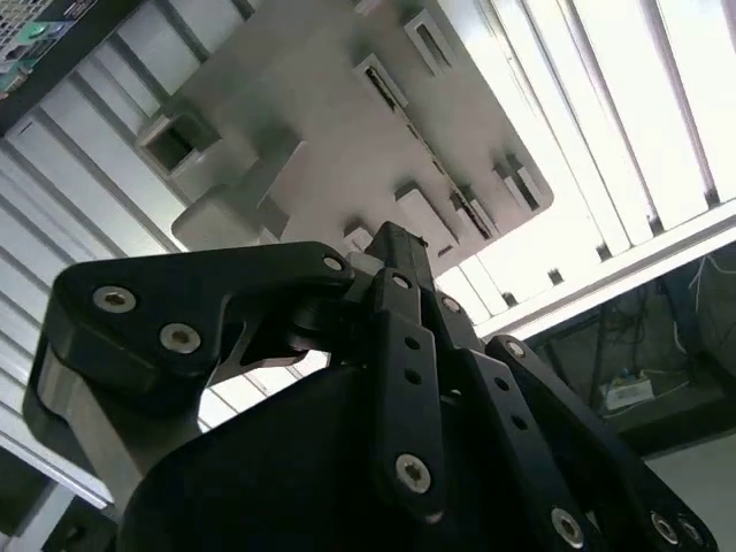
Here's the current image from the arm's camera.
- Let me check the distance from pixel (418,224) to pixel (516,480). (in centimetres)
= 26.1
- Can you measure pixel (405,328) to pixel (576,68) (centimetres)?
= 26.4
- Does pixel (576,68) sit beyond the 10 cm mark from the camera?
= Yes.
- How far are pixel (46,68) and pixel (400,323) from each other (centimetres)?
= 30.1
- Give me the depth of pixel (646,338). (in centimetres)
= 135.2
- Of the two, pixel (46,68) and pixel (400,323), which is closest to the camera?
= pixel (400,323)
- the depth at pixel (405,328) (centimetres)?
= 9.8
